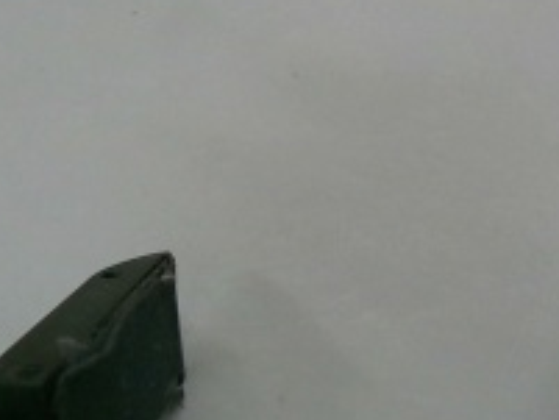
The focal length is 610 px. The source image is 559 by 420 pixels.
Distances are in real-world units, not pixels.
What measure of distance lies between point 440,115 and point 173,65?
2.62 inches

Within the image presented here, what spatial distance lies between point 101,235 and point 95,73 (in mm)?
45

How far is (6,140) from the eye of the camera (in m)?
0.15

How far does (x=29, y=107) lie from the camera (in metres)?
0.15

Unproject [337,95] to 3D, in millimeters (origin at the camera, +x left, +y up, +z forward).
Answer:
(-15, 27, 147)

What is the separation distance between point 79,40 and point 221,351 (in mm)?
92

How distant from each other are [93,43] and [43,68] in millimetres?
14

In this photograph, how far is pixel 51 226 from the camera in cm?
13.7

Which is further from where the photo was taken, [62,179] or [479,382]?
[62,179]

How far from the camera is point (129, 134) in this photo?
0.15 metres

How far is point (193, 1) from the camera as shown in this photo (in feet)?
0.54

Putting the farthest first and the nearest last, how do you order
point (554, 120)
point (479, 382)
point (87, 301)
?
point (554, 120)
point (479, 382)
point (87, 301)

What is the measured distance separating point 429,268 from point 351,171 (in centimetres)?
2.9

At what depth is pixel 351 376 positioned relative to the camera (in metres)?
0.11

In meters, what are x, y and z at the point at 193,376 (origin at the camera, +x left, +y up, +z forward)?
(0.016, -0.032, 0.115)

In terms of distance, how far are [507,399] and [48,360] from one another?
0.266ft

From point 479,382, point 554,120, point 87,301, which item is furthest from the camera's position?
point 554,120

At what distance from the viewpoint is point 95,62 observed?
16.0cm

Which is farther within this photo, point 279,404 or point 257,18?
point 257,18

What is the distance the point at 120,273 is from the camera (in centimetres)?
9.1

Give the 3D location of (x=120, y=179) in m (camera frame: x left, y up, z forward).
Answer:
(0.034, 0.007, 0.141)

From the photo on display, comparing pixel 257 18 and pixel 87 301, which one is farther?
pixel 257 18

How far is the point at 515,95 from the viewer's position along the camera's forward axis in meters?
0.14
